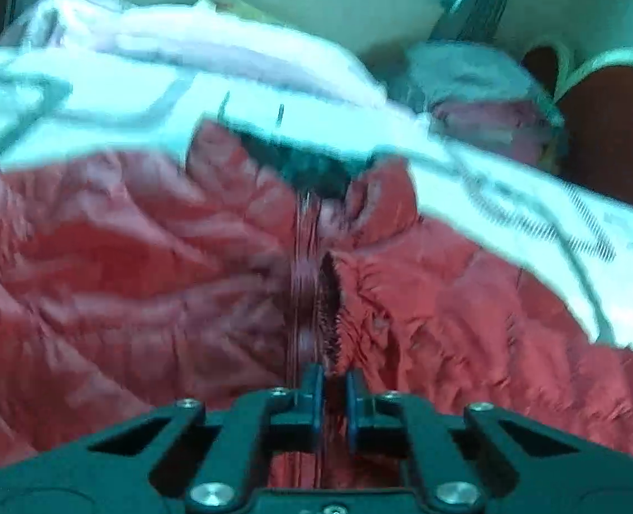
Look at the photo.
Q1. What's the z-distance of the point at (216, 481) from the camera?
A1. roughly 6.2 centimeters

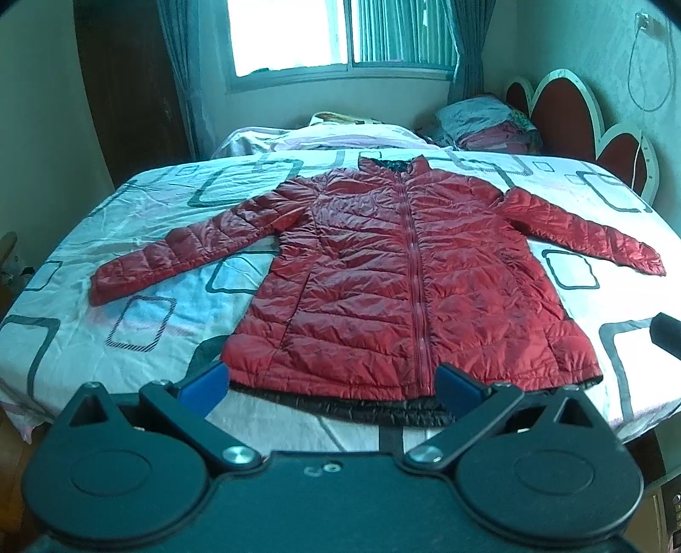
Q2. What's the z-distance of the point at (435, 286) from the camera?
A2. roughly 40.2 centimeters

